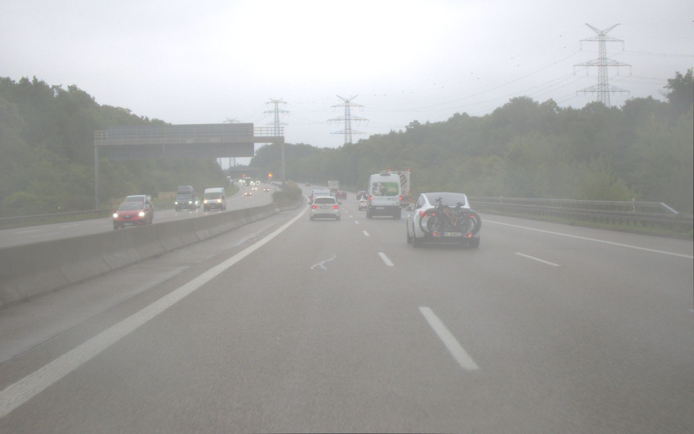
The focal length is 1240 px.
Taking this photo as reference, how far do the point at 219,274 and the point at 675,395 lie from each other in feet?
49.1

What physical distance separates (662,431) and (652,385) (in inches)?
71.2

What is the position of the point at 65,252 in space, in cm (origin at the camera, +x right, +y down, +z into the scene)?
(-469, 66, 2077)

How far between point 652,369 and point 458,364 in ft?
5.61

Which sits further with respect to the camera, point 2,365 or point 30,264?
point 30,264

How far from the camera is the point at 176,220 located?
113ft

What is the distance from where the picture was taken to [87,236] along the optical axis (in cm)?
2258

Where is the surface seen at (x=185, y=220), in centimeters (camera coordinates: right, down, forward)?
(-462, 22, 3594)

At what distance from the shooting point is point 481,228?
1330 inches

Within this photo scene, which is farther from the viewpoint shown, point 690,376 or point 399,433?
point 690,376

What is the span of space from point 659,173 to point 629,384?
55719mm

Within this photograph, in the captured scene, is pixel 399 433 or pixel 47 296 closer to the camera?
pixel 399 433

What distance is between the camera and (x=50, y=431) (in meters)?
8.00

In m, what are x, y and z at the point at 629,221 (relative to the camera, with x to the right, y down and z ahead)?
(12.65, 0.41, 55.05)

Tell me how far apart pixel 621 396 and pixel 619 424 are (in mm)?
1141

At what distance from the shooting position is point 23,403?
9.11 metres

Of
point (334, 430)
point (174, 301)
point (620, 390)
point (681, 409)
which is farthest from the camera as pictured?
point (174, 301)

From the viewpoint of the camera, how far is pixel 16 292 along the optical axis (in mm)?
17243

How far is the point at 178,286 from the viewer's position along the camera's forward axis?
20256 mm

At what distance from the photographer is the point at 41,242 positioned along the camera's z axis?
19.5 metres

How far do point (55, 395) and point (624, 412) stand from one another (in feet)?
14.0

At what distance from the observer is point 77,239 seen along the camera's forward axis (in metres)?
21.7

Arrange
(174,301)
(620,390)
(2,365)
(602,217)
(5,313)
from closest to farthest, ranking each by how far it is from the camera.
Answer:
(620,390), (2,365), (5,313), (174,301), (602,217)
